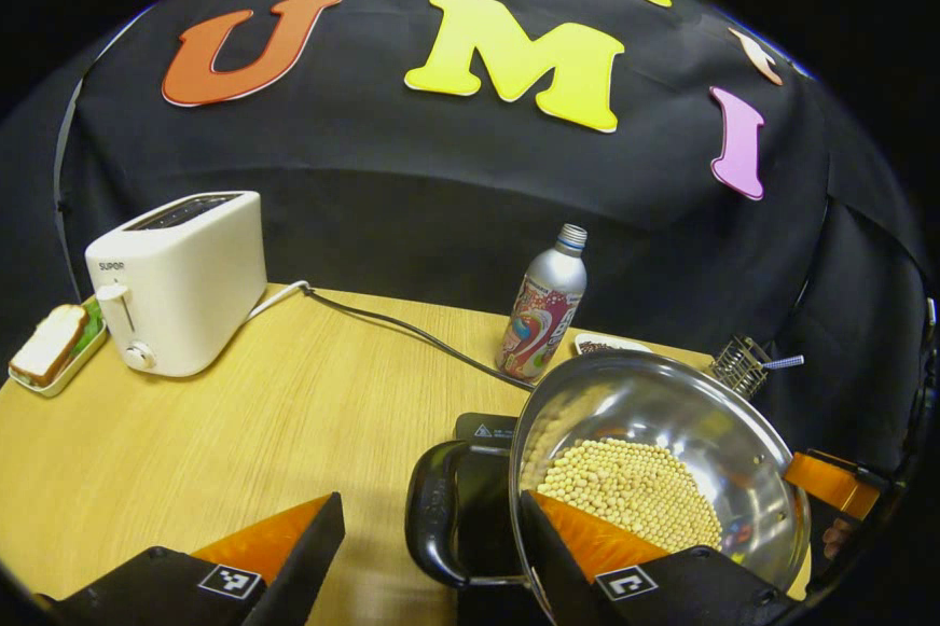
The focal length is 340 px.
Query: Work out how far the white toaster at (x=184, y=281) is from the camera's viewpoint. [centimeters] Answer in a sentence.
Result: The z-distance from the camera to the white toaster at (x=184, y=281) is 22.4 centimeters.
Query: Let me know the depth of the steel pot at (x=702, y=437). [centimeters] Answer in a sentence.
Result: From the viewpoint of this photo, the steel pot at (x=702, y=437) is 22.1 centimeters away.
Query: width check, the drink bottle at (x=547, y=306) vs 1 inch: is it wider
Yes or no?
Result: Yes
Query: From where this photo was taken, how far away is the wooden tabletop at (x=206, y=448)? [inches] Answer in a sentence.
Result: Seen from the camera, the wooden tabletop at (x=206, y=448) lies at a depth of 8.8 inches.
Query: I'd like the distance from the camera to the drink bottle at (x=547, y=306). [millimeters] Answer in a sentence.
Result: Along the camera's viewing axis, the drink bottle at (x=547, y=306) is 297 millimeters out.
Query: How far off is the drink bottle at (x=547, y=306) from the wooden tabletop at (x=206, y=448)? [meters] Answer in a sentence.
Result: Measured point to point, the wooden tabletop at (x=206, y=448) and the drink bottle at (x=547, y=306) are 0.324 meters apart.
